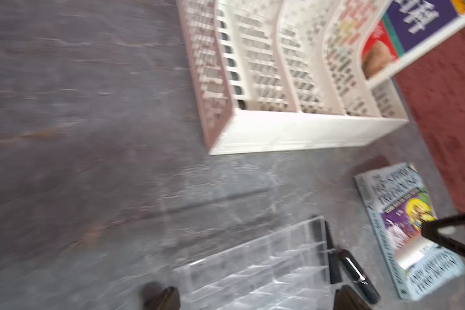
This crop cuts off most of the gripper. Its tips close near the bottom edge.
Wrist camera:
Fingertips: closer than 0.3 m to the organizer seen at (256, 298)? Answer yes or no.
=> Yes.
